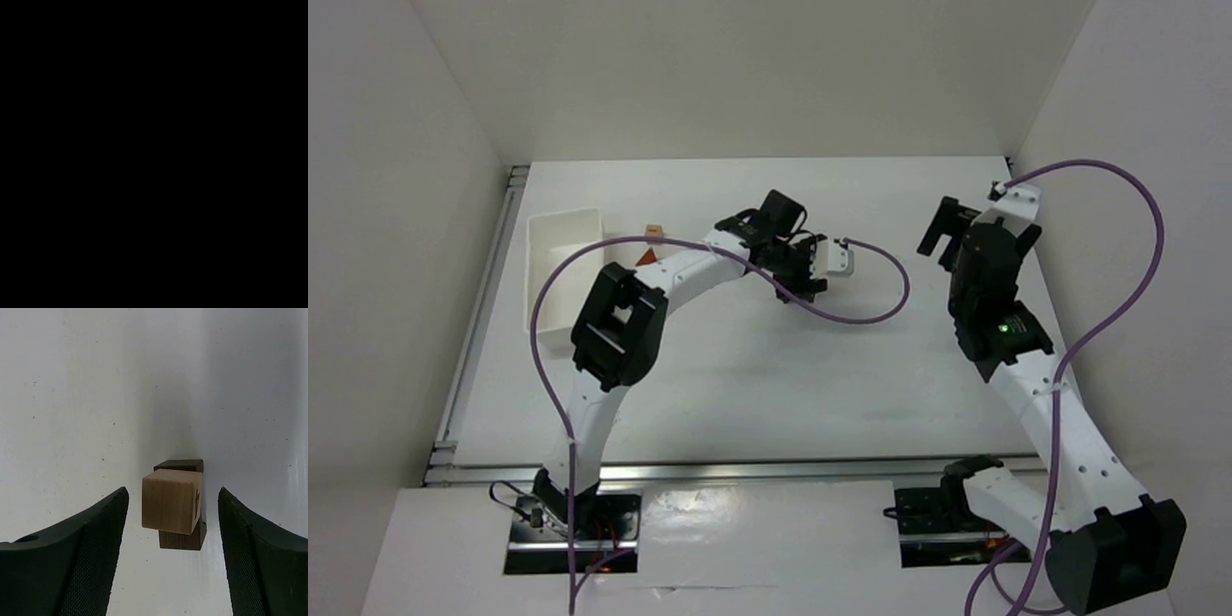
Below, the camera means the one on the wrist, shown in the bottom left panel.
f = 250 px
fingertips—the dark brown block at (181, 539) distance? 4.2 centimetres
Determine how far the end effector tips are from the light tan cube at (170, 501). 1.2 centimetres
